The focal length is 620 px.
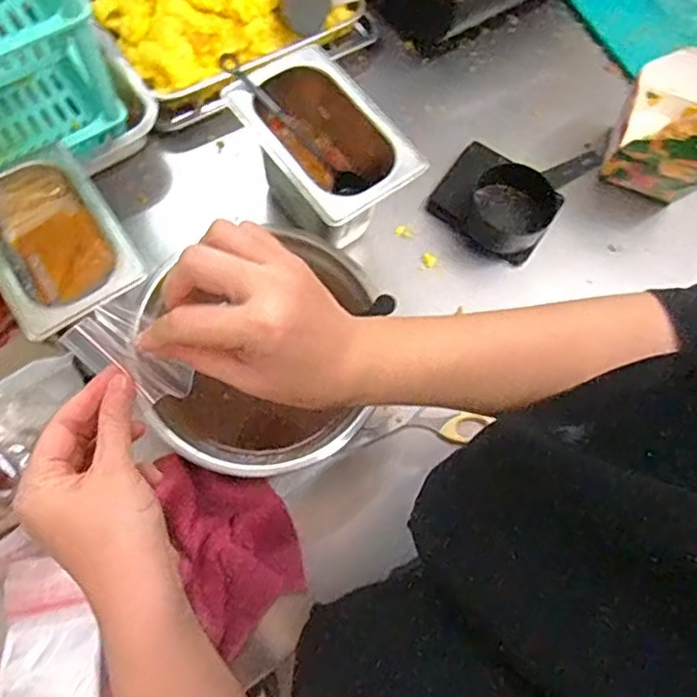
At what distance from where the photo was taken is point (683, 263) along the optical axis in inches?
28.00

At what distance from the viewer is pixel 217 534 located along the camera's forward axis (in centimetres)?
53.7

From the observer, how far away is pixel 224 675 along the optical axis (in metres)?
0.34

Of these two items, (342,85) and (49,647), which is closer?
(49,647)

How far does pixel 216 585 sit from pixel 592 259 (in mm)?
511

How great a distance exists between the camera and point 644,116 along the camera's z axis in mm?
715

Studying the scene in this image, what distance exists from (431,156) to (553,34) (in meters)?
0.25

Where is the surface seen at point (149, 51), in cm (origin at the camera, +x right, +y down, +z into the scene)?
(-22.3, -33.2, 65.6)

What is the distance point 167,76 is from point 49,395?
377 millimetres

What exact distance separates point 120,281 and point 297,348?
0.27m

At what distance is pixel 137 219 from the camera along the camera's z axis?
2.162 feet

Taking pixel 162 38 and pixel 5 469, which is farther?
pixel 162 38

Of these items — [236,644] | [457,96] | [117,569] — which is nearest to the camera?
[117,569]

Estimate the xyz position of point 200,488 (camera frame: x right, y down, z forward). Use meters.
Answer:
(-0.131, 0.121, 0.554)

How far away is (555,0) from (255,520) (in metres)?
0.75

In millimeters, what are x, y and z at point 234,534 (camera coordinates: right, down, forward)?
(-98, 157, 543)

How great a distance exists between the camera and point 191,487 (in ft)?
1.81

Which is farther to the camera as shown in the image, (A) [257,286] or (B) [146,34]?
(B) [146,34]

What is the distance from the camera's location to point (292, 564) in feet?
1.82

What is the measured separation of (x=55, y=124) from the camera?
66.9 cm

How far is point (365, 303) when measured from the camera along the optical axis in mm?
591

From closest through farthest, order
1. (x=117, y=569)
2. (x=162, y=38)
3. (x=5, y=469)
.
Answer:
(x=117, y=569) < (x=5, y=469) < (x=162, y=38)

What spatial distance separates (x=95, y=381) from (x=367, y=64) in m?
0.55
